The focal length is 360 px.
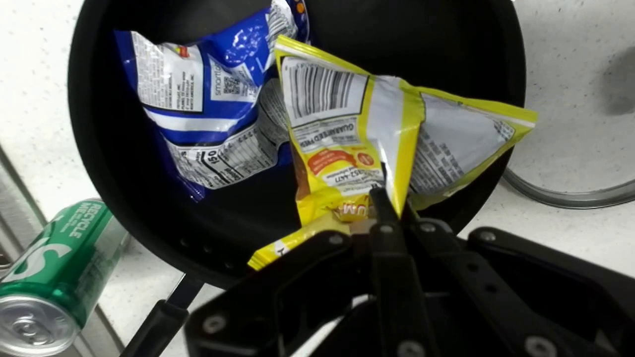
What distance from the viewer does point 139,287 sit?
1.145 ft

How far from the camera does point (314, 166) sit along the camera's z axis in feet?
0.55

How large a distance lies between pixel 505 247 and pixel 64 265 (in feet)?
0.84

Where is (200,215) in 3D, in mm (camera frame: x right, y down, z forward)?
(-98, 34, 297)

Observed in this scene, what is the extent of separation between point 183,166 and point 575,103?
0.32 meters

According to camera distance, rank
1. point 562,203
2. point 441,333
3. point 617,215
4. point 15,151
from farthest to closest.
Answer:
point 617,215 → point 562,203 → point 15,151 → point 441,333

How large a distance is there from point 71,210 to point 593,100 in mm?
433

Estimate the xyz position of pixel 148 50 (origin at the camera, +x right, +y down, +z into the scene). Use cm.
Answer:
(-9.7, -7.0, 20.4)

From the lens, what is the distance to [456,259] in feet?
0.33

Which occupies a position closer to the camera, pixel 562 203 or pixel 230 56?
pixel 230 56

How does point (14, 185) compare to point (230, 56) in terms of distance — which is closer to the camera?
point (230, 56)

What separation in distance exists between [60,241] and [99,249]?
25 mm

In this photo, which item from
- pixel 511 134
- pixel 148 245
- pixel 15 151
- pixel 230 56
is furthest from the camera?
pixel 15 151

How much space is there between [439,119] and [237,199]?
7.89 inches

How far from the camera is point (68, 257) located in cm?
23.9

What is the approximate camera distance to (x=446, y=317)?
87 millimetres

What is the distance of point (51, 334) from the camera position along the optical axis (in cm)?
22.4

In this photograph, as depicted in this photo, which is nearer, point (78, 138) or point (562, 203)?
point (78, 138)

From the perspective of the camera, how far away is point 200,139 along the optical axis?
0.22 m

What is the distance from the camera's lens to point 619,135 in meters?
0.33

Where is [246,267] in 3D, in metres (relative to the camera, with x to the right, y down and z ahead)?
(-0.061, 0.077, 0.297)

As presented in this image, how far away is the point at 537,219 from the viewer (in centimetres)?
36.4

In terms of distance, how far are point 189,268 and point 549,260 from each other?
0.778 ft
